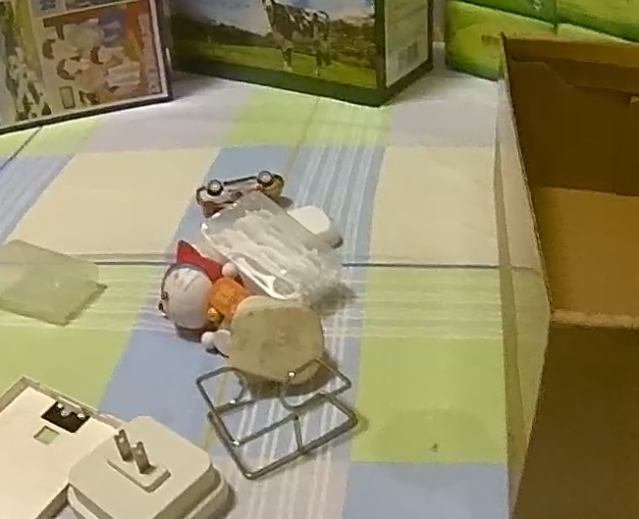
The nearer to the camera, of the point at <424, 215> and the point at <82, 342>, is the point at <82, 342>.
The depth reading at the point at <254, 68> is 762 mm.
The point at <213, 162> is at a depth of 635 mm.
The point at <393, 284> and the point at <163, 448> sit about 206 mm from each other.
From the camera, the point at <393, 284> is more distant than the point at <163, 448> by 148 mm.
